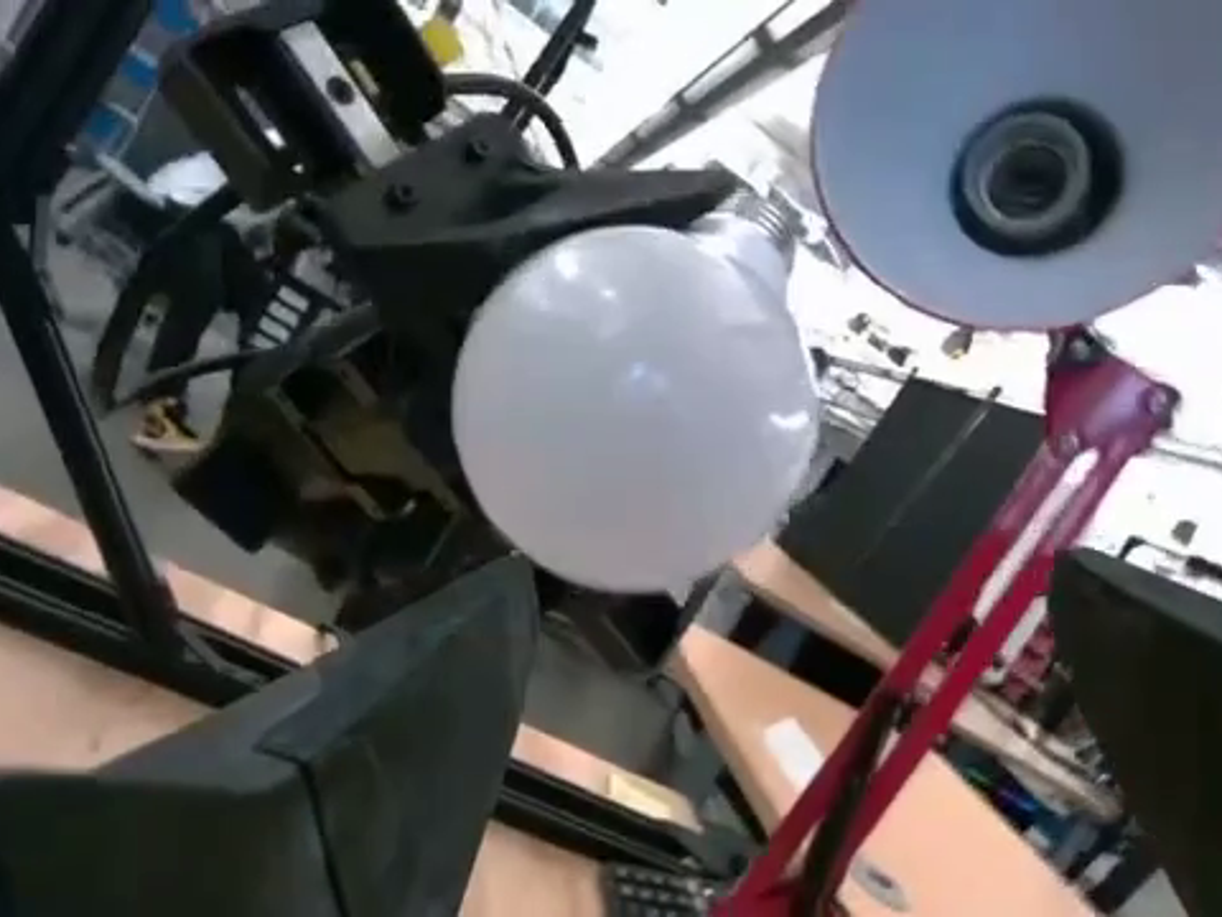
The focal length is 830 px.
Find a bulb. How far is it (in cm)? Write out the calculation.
Pixel: (637, 408)
Opposite edges: (454, 408), (818, 408)
Apparent size = 818 - 454 = 364 px
Real size ≈ 5.7 cm
Depth = focal length * real size / apparent size = 830 * 5.7 / 364 = 13.0 cm
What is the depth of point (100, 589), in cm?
61.8
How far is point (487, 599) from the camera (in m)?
0.088
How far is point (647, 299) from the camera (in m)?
0.123
